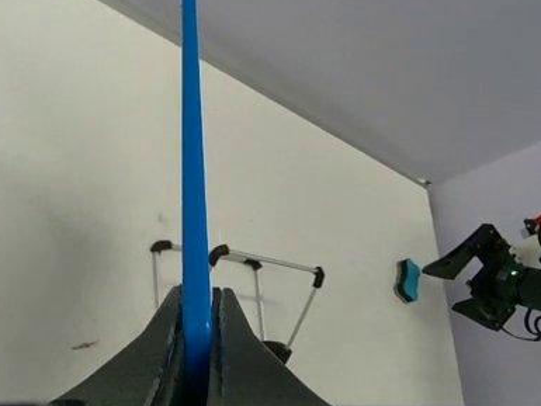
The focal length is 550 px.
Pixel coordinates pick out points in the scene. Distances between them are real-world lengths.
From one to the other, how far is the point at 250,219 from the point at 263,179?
0.240 feet

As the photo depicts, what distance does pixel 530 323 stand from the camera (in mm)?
900

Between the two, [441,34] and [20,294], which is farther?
[441,34]

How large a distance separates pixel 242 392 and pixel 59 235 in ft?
1.555

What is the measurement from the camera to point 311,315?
731 mm

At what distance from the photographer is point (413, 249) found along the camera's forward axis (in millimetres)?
997

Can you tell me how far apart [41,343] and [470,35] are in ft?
2.240

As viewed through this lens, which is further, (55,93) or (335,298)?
(335,298)

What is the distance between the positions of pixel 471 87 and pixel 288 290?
0.452 metres

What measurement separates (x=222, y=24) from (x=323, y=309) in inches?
16.07

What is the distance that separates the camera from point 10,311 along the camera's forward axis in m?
0.449

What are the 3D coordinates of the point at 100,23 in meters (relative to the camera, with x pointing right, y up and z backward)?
(-0.200, 0.211, -0.646)

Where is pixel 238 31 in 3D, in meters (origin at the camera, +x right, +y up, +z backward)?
(-0.045, 0.233, -0.767)

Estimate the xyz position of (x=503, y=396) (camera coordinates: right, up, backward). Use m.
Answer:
(0.394, -0.329, -0.945)

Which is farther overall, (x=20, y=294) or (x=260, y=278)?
(x=260, y=278)

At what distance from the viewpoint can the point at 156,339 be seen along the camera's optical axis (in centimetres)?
10.1

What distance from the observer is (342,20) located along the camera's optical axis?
0.761 meters

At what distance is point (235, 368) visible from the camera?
8.7 cm

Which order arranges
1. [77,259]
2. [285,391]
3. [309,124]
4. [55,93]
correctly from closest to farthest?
[285,391]
[77,259]
[55,93]
[309,124]

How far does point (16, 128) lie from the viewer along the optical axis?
0.517 metres

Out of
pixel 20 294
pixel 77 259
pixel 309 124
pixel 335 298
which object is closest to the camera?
pixel 20 294

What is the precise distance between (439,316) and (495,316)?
0.151m

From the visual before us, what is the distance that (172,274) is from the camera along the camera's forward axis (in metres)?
0.590
